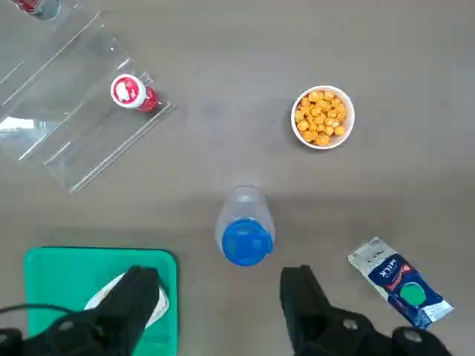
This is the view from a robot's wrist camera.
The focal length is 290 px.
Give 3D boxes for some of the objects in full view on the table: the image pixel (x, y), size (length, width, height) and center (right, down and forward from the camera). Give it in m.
1. blue snack packet: [392, 277], [0.074, 0.073, 0.199], [0.285, 0.181, 0.530] m

